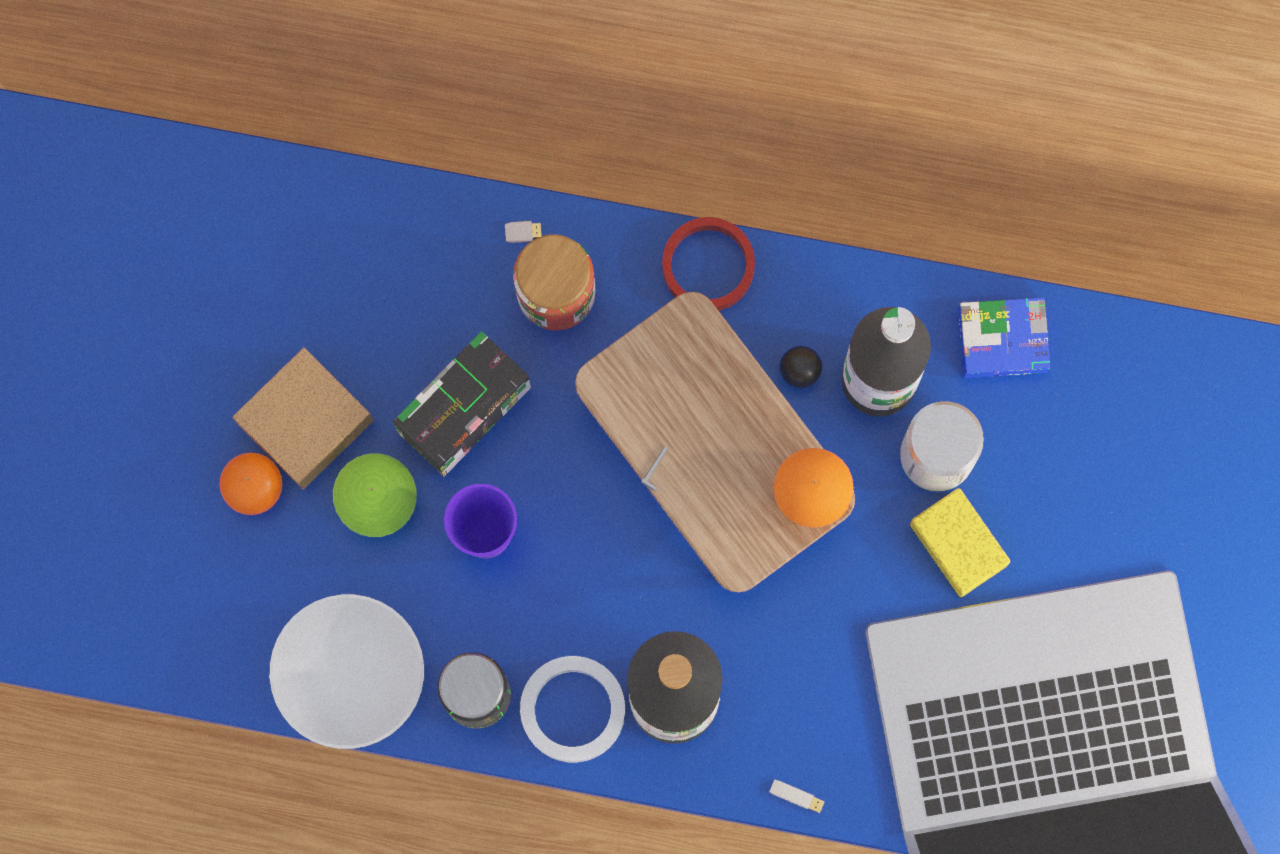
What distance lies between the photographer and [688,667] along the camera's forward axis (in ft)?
10.55

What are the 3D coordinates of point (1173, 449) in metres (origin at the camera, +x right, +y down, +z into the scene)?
(0.534, 0.023, 3.559)

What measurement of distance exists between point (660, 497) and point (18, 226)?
0.72m

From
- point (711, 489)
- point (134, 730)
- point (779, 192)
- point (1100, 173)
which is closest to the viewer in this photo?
point (711, 489)

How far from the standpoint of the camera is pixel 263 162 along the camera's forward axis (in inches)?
142.19

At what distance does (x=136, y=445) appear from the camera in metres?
3.57

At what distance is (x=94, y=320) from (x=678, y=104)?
26.72 inches

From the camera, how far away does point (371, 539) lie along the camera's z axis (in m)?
3.55

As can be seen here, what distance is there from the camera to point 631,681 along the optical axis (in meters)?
3.29

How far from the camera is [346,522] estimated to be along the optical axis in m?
3.50

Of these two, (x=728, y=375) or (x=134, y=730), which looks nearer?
(x=728, y=375)

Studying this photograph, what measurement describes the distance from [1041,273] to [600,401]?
0.99 m

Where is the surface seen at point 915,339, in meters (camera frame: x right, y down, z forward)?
(0.259, -0.082, 3.348)

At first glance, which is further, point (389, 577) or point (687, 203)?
point (687, 203)

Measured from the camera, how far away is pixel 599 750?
3491mm

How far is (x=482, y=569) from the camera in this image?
3.54 meters

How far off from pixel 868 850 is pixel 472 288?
112.3 cm

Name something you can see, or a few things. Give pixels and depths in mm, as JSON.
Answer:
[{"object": "bowl", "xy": [346, 671], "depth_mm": 3525}, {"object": "jar", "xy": [554, 282], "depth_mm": 3474}]
